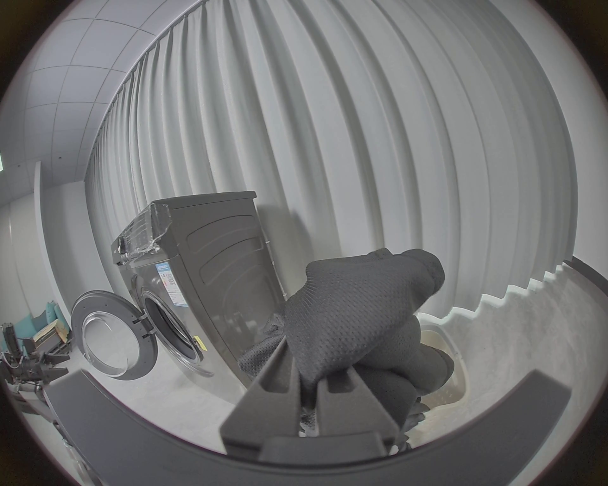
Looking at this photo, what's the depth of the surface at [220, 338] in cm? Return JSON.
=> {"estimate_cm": 36.5}
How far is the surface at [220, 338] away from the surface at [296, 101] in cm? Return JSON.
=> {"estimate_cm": 97.1}
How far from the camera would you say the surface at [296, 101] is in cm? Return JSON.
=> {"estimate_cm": 62.8}
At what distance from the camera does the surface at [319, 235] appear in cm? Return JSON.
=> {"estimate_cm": 76.5}
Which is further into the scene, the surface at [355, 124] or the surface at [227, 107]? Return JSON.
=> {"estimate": "surface at [227, 107]"}
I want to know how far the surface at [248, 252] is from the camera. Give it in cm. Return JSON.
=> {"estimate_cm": 55.5}
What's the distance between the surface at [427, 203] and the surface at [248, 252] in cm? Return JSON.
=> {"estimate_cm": 78.0}
